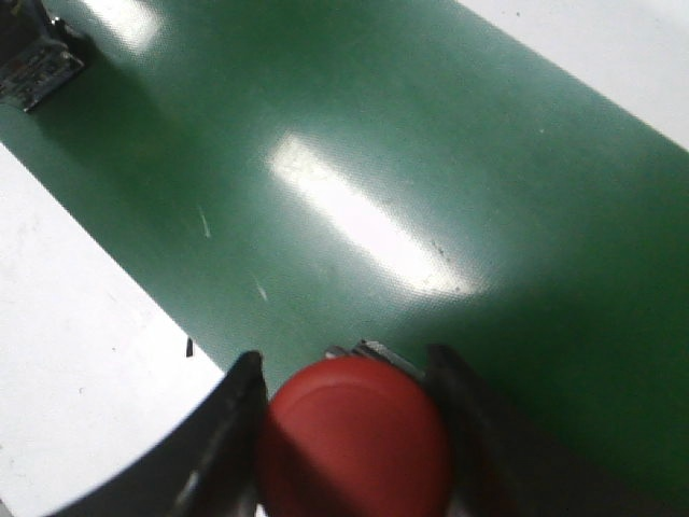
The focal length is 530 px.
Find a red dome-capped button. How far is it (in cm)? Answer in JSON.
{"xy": [355, 444], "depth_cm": 8.7}
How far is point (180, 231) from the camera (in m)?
0.195
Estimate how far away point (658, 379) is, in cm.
15.2
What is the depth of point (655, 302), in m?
0.154
